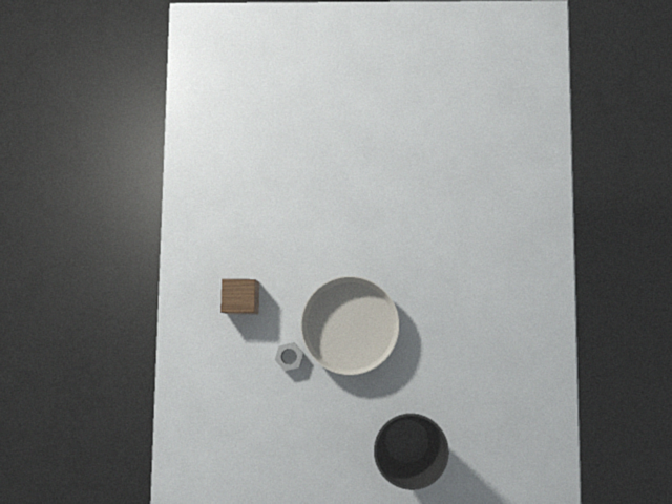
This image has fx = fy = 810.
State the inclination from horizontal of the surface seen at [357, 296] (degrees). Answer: 0°.
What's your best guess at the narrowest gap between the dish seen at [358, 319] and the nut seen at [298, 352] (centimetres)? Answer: 0.8 cm.
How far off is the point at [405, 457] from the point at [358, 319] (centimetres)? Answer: 18.0 cm.
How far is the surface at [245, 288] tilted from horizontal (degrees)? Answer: 0°.
